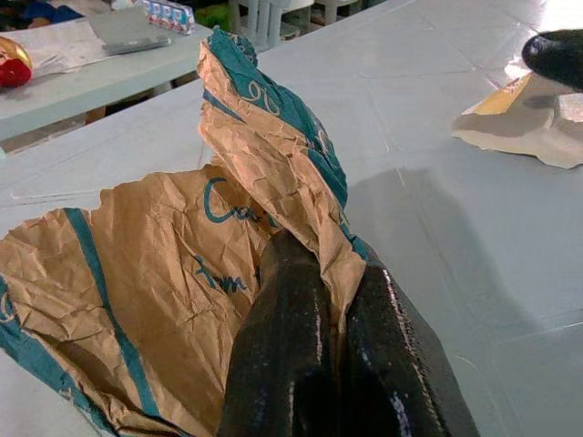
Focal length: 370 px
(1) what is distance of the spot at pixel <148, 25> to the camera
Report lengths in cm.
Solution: It's roughly 109 cm from the lens.
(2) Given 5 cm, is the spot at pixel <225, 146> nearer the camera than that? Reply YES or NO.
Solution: NO
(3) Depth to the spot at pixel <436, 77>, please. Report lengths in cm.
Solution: Approximately 32 cm.
